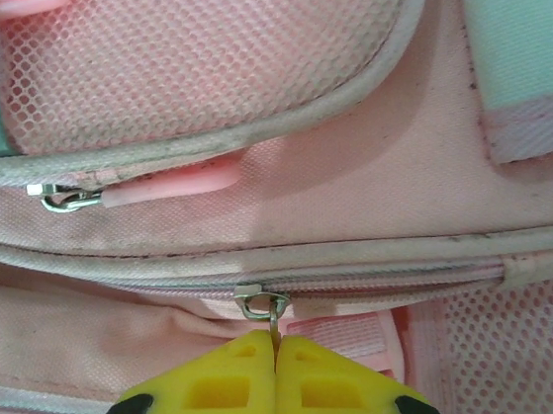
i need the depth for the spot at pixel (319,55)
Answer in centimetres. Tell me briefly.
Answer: Around 7.7 centimetres.
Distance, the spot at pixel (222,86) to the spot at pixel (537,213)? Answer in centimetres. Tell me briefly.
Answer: approx 7.4 centimetres
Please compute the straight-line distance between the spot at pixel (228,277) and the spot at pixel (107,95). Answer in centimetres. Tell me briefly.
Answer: Approximately 4.7 centimetres.
